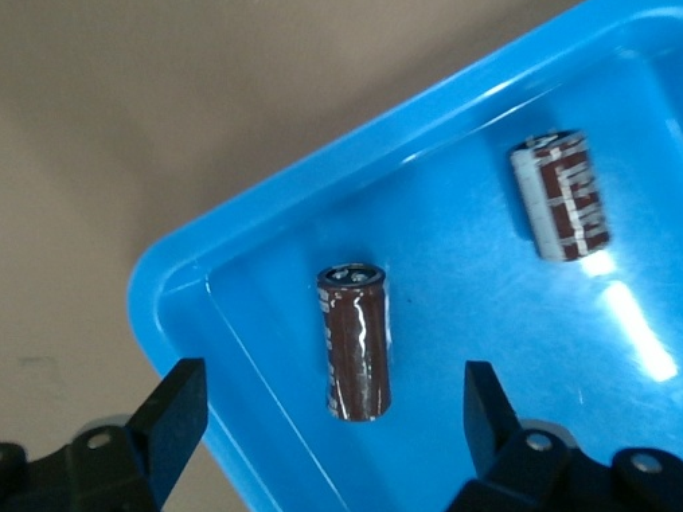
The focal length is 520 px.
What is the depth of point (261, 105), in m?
0.227
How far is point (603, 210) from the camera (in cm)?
20.0
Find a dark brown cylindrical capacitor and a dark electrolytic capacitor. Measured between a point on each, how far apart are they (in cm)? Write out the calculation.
Dark brown cylindrical capacitor: at (352, 294), depth ≈ 20.8 cm
Dark electrolytic capacitor: at (553, 167), depth ≈ 19.2 cm
Gap across the image ≈ 9.0 cm
Depth gap = 20.8 − 19.2 = 1.6 cm
Straight-line distance = √(gap across the image² + depth gap²) = √(9.0² + 1.6²) = 9.1 cm
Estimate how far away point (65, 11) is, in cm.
22.5
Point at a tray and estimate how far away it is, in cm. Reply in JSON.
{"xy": [654, 342], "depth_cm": 23.3}
